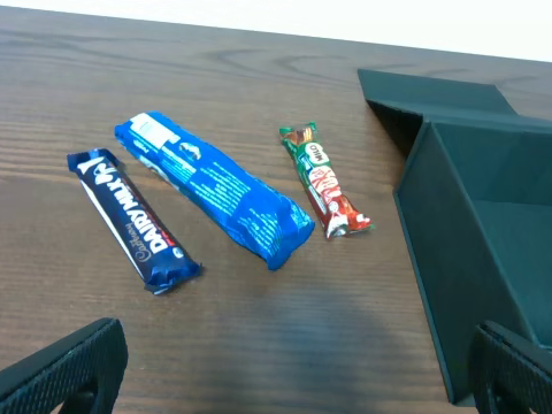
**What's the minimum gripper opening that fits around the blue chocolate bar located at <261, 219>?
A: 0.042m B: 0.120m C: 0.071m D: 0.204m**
A

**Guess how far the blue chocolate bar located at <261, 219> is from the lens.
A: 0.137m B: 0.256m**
B

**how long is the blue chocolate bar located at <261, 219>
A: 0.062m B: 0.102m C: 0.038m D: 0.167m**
D

